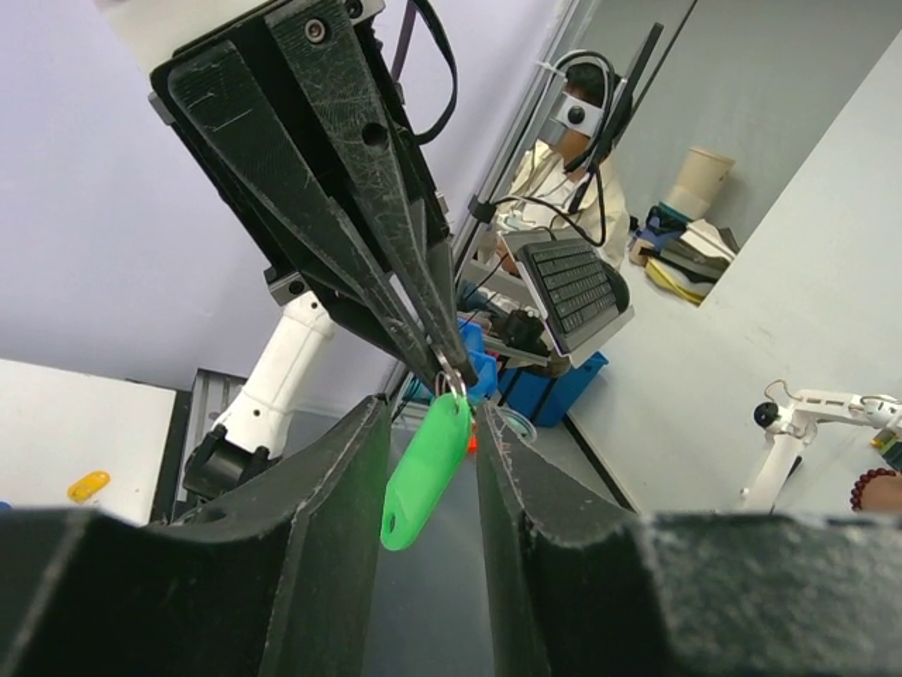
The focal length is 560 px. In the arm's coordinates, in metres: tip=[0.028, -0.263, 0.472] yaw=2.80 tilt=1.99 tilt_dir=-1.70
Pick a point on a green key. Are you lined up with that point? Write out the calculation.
Green key: at (424, 473)
Spot straight below the gripper: (425, 416)
Offset right in the image ≈ 0.005 m
Offset up in the image ≈ -0.009 m
Image right, in the arm's axes = (cos(yaw), sin(yaw)) = (cos(2.80), sin(2.80)) = (-0.942, 0.335)
Image up, in the arm's axes = (-sin(yaw), cos(yaw)) = (-0.335, -0.942)
Move = offset right × image right + offset up × image up = 0.005 × (-0.942, 0.335) + (-0.009) × (-0.335, -0.942) = (-0.002, 0.010) m
Target = tip + move = (0.028, -0.263) + (-0.002, 0.010) = (0.026, -0.253) m
Length of the move = √((-0.002)² + 0.010²) = 0.010 m
Lined up (within 0.02 m)? 0.010 < 0.02, so yes
